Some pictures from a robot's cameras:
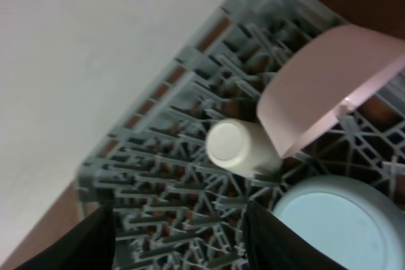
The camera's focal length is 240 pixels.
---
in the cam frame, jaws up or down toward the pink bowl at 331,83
up
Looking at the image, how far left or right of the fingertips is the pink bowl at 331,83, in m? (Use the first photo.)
0.099 metres right
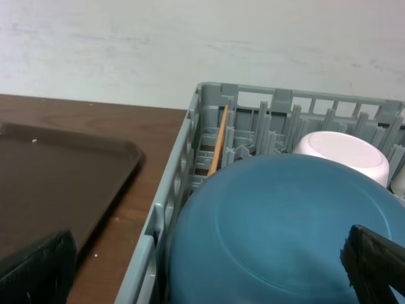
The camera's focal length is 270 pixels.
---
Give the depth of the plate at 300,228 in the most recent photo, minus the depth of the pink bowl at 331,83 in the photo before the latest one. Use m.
0.026 metres
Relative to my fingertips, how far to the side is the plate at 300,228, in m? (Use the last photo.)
0.063 metres right
